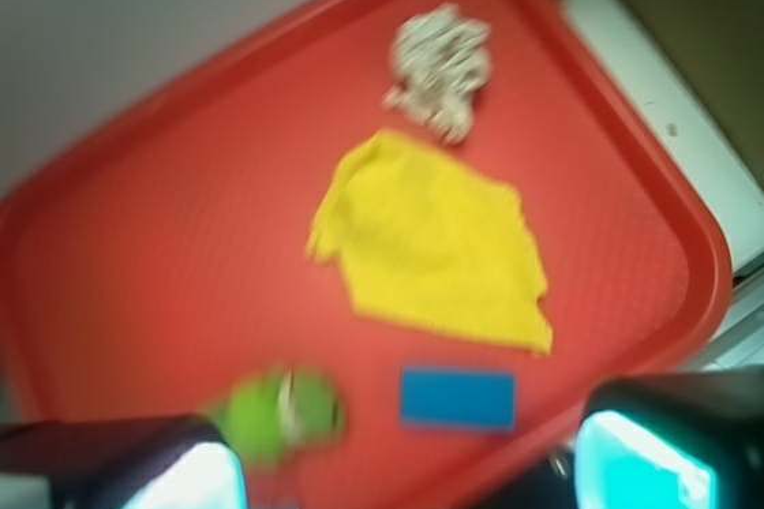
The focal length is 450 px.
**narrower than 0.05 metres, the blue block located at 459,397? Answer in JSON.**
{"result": true}

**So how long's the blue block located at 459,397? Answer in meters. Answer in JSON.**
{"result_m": 0.067}

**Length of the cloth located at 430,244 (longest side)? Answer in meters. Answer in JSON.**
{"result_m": 0.153}

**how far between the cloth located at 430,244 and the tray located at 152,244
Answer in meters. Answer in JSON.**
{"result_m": 0.189}

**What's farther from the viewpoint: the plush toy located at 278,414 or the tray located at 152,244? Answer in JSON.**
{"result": "tray"}

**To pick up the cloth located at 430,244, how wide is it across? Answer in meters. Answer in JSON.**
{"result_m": 0.106}

